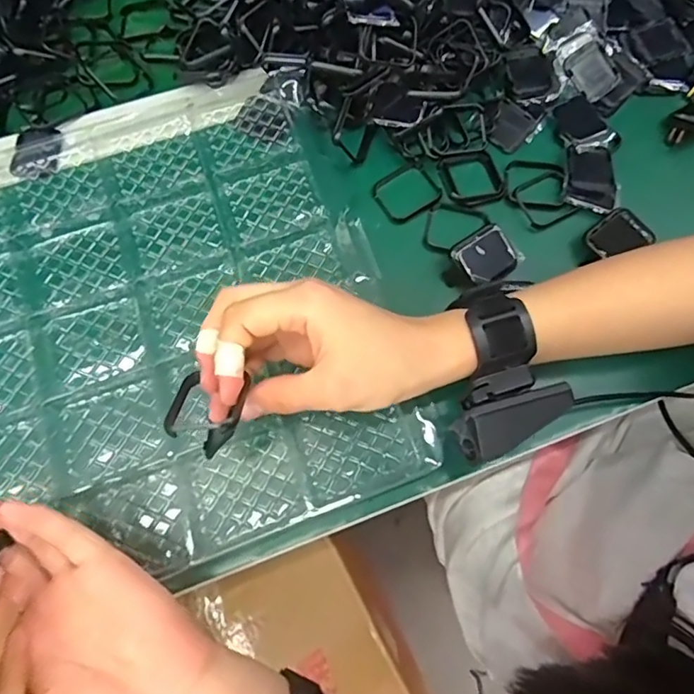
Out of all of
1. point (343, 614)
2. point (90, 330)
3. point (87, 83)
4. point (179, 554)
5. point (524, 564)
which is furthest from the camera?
point (343, 614)

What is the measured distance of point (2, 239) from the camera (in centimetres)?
38.0

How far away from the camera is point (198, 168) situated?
388 mm

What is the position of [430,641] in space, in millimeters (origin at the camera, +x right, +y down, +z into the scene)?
(140, 478, 970)

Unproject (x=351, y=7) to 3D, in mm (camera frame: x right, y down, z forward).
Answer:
(3, -225, 334)

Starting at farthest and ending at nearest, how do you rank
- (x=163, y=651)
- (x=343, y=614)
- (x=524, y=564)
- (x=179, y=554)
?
(x=343, y=614) > (x=524, y=564) > (x=179, y=554) > (x=163, y=651)

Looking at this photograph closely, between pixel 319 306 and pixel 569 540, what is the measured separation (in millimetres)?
354

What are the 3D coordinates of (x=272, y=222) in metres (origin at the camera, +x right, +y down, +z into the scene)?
(-0.052, -0.091, 0.382)

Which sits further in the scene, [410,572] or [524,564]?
[410,572]

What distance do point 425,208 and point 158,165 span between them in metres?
0.198

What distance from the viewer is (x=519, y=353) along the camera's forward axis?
0.965 feet

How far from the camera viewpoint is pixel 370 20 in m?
0.332

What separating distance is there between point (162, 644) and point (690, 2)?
0.571 meters

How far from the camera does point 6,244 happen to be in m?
0.379

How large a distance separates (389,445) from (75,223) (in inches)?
10.44

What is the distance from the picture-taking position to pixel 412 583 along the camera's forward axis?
986mm

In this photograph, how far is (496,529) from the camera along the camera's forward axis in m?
0.524

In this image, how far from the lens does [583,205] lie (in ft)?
1.236

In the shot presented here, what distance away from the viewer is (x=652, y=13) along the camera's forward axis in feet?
1.310

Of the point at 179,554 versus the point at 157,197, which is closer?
the point at 179,554

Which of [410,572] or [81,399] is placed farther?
[410,572]

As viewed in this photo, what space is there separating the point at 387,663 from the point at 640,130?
57.8 cm

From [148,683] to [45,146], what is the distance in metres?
0.346
